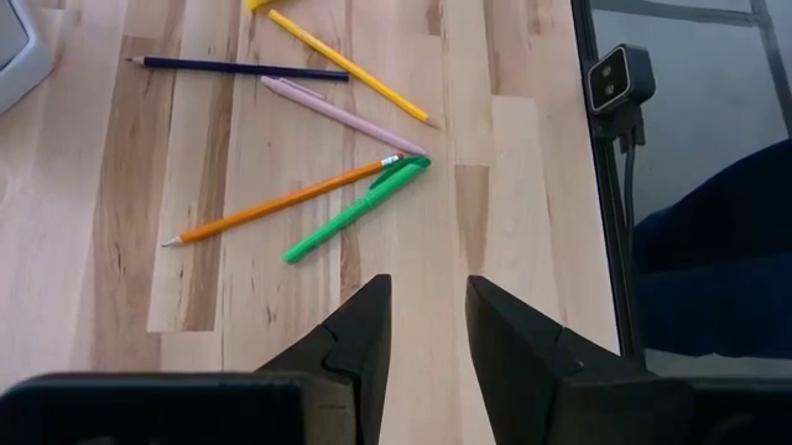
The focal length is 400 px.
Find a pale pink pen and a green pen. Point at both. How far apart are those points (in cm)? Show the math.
Pale pink pen: pixel (285, 87), depth ~ 32.9 cm
Green pen: pixel (402, 171), depth ~ 32.4 cm
Gap in the image plane ~ 12.0 cm
Depth gap = 32.9 - 32.4 = 0.5 cm
Distance = sqrt(gap in the image plane**2 + depth gap**2) = sqrt(12.0**2 + 0.5**2) = 12.0 cm
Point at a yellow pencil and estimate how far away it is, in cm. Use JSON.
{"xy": [303, 36], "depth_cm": 34.3}
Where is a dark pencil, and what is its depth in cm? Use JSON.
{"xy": [152, 62], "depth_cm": 31.5}
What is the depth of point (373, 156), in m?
0.336
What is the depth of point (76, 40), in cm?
31.3
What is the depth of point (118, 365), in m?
0.271
